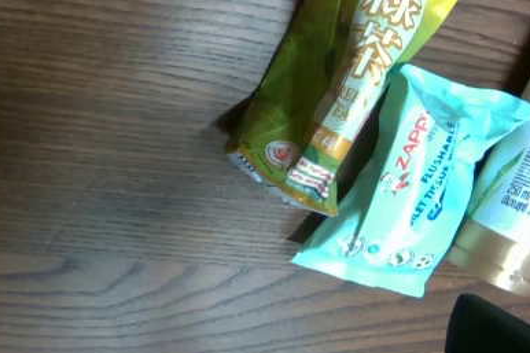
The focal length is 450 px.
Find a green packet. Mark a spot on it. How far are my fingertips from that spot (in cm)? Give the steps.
Where the fingertips would meet: pixel (202, 319), depth ≈ 9.5 cm
Green packet: pixel (379, 246), depth ≈ 22.7 cm
Forward = object depth − fingertip depth = 22.7 − 9.5 = 13.2 cm
Right of the fingertips ≈ 8.9 cm
Down from the fingertips ≈ 1.0 cm
Total distance = √(forward² + right² + down²) = √(13.2² + 8.9² + 1.0²) = 16.0 cm
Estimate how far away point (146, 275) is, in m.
0.254
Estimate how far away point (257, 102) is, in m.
0.218
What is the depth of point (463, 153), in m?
0.221
